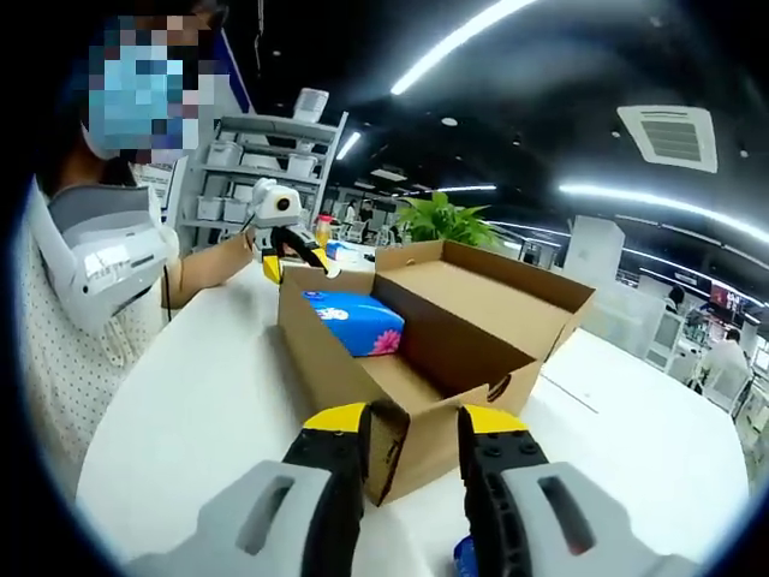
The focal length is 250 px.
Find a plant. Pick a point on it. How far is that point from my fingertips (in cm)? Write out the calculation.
Where the fingertips would meet: at (425, 396), depth: about 12.8 cm
Plant: at (445, 222), depth: about 80.6 cm
Forward = object depth - fingertip depth = 80.6 - 12.8 = 67.8 cm
Right of the fingertips: about 12.1 cm
Down from the fingertips: about -28.8 cm
Straight-line distance = sqrt(forward^2 + right^2 + down^2) = sqrt(67.8^2 + 12.1^2 + (-28.8)^2) = 74.7 cm
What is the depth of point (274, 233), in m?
0.378
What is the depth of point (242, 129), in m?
1.961
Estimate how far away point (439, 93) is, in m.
2.219
